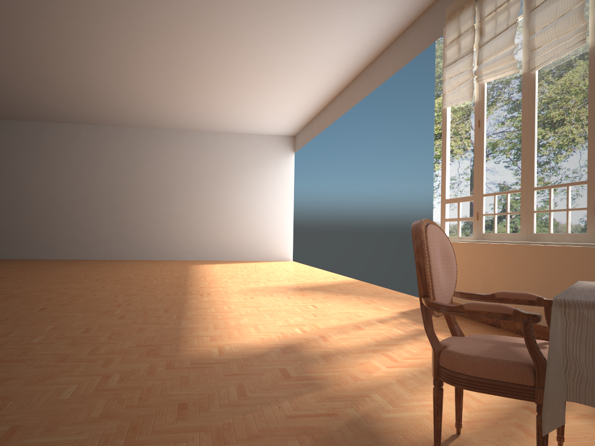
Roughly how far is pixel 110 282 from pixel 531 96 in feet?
22.5

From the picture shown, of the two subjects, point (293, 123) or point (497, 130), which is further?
point (293, 123)

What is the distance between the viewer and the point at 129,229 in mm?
15477

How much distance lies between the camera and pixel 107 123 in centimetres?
1511

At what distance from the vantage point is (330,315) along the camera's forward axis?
17.9ft

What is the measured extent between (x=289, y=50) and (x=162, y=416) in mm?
7541

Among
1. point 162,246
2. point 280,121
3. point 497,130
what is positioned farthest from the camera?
point 162,246

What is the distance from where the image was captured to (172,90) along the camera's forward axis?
1146cm

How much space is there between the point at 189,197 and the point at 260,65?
704 centimetres

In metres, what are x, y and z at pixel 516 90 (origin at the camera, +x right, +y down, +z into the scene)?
(2.10, -1.32, 4.93)

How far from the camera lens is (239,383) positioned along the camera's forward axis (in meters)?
2.93

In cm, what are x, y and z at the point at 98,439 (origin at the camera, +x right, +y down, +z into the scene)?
(-82, 86, 211)

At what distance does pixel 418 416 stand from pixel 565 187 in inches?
108

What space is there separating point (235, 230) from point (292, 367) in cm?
1296

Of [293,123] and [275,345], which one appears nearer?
[275,345]

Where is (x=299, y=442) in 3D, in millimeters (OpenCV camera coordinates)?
(8, 876, 2119)

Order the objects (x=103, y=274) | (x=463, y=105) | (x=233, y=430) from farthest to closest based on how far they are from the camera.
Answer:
(x=103, y=274) → (x=463, y=105) → (x=233, y=430)

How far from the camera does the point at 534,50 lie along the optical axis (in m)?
4.62

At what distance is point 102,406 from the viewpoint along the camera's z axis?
2.51m

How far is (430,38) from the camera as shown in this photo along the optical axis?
6.98 m

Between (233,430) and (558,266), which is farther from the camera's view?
(558,266)

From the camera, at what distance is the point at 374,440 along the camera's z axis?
2.15m

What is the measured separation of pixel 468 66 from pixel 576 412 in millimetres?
4186
